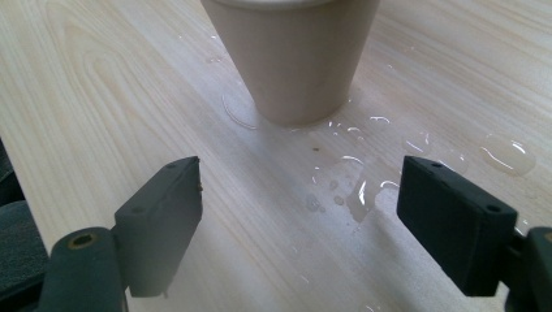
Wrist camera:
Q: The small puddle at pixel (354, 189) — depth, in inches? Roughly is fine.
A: 5 inches
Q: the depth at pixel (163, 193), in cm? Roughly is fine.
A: 7 centimetres
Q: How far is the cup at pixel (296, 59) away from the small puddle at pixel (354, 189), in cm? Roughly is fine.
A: 7 centimetres
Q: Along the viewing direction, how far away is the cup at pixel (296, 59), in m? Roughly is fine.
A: 0.10 metres
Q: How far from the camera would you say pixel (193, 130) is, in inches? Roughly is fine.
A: 6 inches
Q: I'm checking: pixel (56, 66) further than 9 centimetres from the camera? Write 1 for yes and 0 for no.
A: 1
